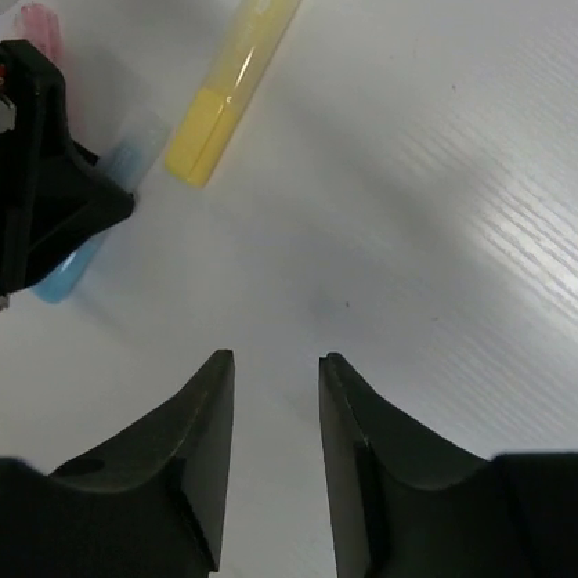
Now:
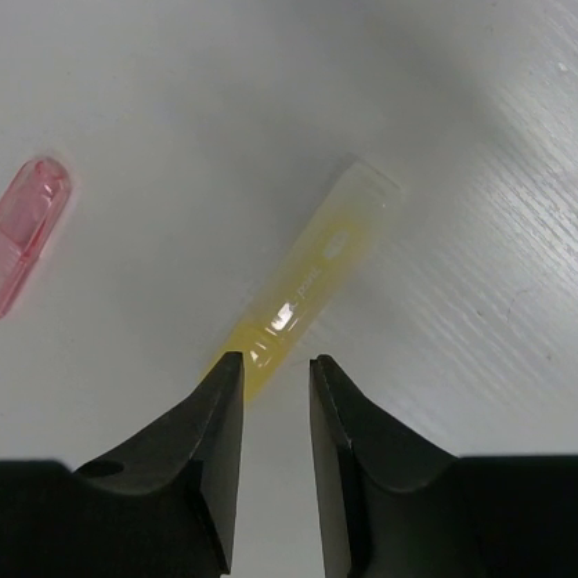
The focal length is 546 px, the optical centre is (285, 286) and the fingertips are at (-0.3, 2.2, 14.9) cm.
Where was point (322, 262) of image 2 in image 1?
[256, 17]
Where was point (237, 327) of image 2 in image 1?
[196, 97]
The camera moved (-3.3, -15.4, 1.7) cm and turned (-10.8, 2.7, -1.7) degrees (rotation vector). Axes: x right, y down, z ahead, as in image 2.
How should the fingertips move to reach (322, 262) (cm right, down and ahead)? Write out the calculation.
In image 1: (256, 17)
Lens distortion: small
With the camera's turn undone = (256, 17) rotated by (10.8, -2.7, 1.7) degrees = (236, -128)
Disparity in y = -128 - 262 = -390 px
Pixels from centre = -128 - 286 = -414 px
Depth = (focal length · move down - pixels from centre · move ahead) / disparity = (546 · (-15.4) - (-414) · 1.7) / (-390) = (-8408.4 - (-703.8)) / (-390) = -7704.6 / (-390) = 19.8 cm
Right of the camera = (x - centre x) · depth / focal length = (322 - 285) · 19.8 / 546 = 1.3 cm
Down from the camera = (y - centre y) · depth / focal length = (262 - 286) · 19.8 / 546 = -0.9 cm
From the fingertips = (right, down, depth) - fingertips = (1.3, -0.9, 19.8) - (-0.3, 2.2, 14.9) = (1.6, -3.1, 4.9) cm
Would closing now pinch that exact spot? no
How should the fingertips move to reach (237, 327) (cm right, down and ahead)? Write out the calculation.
In image 1: (196, 97)
Lens distortion: small
With the camera's turn undone = (196, 97) rotated by (10.8, -2.7, 1.7) degrees = (168, -34)
Disparity in y = -34 - 327 = -361 px
Pixels from centre = -34 - 286 = -320 px
Depth = (focal length · move down - pixels from centre · move ahead) / disparity = (546 · (-15.4) - (-320) · 1.7) / (-361) = (-8408.4 - (-544)) / (-361) = -7864.4 / (-361) = 21.8 cm
Right of the camera = (x - centre x) · depth / focal length = (237 - 285) · 21.8 / 546 = -1.9 cm
Down from the camera = (y - centre y) · depth / focal length = (327 - 286) · 21.8 / 546 = 1.6 cm
From the fingertips = (right, down, depth) - fingertips = (-1.9, 1.6, 21.8) - (-0.3, 2.2, 14.9) = (-1.6, -0.6, 6.9) cm
Would closing now pinch that exact spot? no
